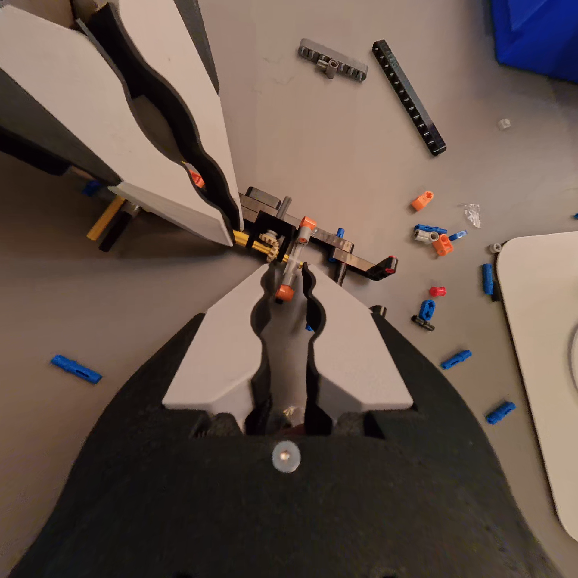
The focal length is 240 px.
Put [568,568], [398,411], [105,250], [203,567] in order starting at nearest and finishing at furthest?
[203,567], [398,411], [105,250], [568,568]

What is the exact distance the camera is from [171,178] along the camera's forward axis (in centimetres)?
10.0

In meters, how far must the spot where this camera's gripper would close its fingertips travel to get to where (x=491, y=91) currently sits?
0.26

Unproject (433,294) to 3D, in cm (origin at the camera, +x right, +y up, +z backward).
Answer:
(10.5, -0.4, -17.6)

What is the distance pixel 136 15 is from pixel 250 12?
156mm

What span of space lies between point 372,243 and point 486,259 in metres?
0.10

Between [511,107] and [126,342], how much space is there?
0.36 meters

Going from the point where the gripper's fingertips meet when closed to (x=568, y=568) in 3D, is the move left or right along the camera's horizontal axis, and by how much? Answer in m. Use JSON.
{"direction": "right", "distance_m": 0.195}

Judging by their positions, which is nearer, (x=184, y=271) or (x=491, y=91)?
(x=184, y=271)

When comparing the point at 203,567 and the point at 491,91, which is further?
the point at 491,91

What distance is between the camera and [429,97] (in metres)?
0.20

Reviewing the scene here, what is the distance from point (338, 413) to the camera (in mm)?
71

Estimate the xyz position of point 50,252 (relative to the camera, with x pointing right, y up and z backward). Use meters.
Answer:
(-0.133, 0.020, -0.135)

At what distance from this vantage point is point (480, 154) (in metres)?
0.21

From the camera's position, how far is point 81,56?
7.2cm

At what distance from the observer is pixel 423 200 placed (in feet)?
0.59

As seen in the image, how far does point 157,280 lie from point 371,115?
0.658 ft

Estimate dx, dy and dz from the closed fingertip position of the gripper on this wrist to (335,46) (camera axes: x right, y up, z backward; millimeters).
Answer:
(37, 178, -40)

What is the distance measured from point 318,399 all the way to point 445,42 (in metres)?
0.32

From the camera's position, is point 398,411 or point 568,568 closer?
point 398,411

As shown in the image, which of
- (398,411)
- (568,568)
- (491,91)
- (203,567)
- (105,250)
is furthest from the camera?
(491,91)

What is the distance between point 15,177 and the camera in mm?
136

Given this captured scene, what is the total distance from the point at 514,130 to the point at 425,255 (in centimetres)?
15.9

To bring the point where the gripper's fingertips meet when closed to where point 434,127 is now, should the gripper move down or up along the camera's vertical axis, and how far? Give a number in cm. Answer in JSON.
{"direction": "up", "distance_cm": 11.3}

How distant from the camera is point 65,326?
131 millimetres

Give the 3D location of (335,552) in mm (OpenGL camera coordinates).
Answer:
(7, -42, -38)

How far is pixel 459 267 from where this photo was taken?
0.616ft
